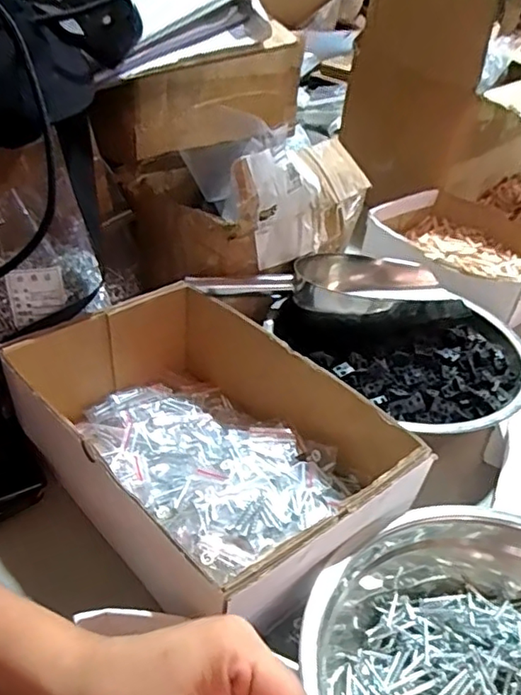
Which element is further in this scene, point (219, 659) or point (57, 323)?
point (57, 323)

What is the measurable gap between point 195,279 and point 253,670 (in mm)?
406

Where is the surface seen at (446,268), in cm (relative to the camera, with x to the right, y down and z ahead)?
(21.9, -8.4, 73.3)

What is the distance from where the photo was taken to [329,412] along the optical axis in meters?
0.46

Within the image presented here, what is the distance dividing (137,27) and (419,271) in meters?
0.34

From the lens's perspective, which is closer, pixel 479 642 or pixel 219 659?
pixel 219 659

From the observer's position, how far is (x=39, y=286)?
1.527 ft

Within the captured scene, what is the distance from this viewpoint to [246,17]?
587 millimetres

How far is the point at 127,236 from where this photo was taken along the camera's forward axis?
24.09 inches

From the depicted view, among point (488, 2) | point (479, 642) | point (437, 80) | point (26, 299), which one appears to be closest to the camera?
point (479, 642)

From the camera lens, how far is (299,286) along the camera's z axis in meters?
0.57

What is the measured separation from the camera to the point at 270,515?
1.263 ft

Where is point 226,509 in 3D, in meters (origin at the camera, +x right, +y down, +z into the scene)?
(-0.026, 0.120, 0.393)

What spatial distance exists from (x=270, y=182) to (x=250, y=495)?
287 millimetres

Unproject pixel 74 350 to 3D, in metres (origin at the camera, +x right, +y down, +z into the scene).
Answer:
(-0.161, 0.006, 0.476)

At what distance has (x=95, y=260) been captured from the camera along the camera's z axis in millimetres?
527

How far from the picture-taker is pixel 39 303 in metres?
0.47

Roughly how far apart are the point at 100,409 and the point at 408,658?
1.097 feet

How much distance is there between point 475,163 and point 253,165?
1.695 feet

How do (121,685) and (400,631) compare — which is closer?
(121,685)

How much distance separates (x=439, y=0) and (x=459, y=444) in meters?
0.57

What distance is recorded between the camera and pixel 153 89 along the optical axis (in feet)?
2.11

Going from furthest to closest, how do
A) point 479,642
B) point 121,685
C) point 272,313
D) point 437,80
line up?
point 437,80, point 272,313, point 479,642, point 121,685
